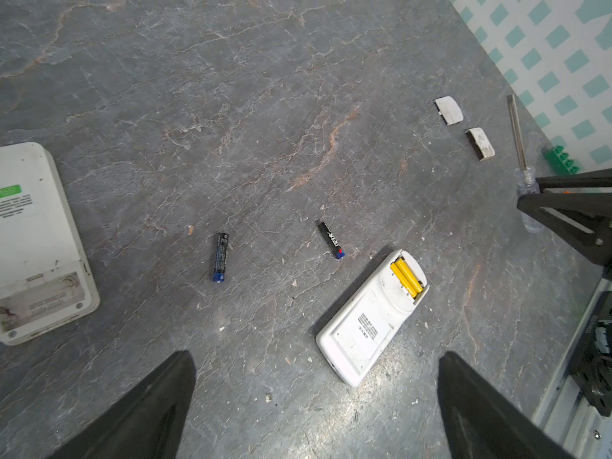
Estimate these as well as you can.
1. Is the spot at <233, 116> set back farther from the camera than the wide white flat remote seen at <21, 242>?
yes
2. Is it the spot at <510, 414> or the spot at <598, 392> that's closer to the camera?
the spot at <510, 414>
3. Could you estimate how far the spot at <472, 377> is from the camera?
0.078 m
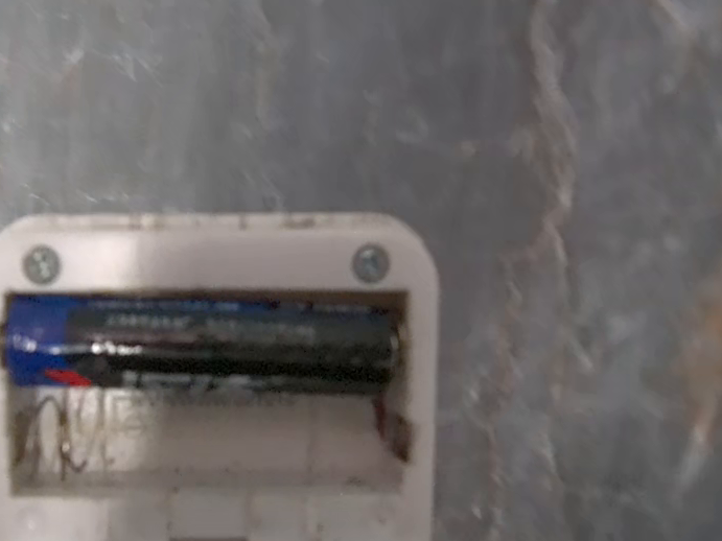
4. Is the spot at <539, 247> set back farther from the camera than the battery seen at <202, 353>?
yes
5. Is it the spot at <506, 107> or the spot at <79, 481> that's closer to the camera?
the spot at <79, 481>
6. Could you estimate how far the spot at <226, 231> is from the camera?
0.078 m
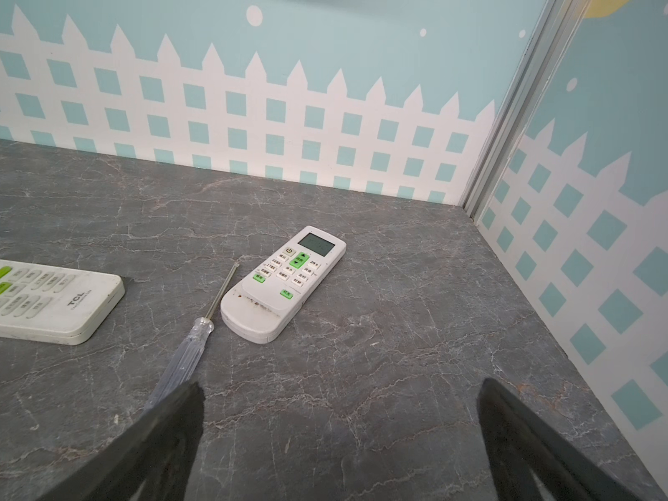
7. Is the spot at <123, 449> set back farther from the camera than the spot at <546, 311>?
no
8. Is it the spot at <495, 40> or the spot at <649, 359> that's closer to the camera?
the spot at <649, 359>
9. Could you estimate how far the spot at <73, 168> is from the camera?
0.383 m
